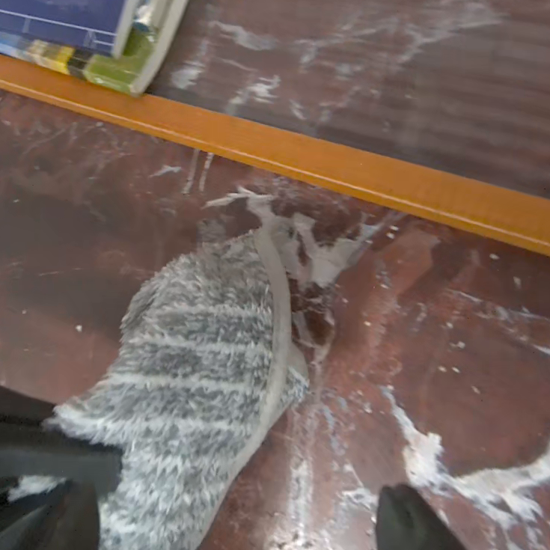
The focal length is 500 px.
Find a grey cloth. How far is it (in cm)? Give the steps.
Location: (197, 387)
Endpoints: (88, 392), (234, 476)
Apparent span = √((234 - 88)² + (476 - 392)²) = 168 px
Physical span ≈ 6.1 cm
Depth = focal length × physical span / apparent span = 500 × 6.1 / 168 = 18.2 cm
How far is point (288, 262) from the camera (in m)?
0.266
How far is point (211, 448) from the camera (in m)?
0.174
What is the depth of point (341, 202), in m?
0.261
